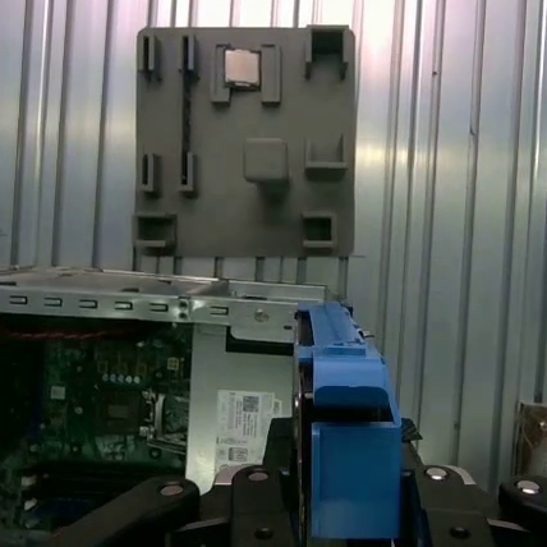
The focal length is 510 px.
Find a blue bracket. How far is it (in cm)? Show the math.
Position in the image: (354, 447)
Opposite edges: (312, 424), (400, 418)
Size in the image = √((400 - 312)² + (424 - 418)²) = 88 px
Real size ≈ 2.1 cm
Distance = focal length · real size / size in the image = 510 · 2.1 / 88 = 12.2 cm
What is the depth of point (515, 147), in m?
0.495
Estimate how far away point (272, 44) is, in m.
0.478
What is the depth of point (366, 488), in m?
0.116
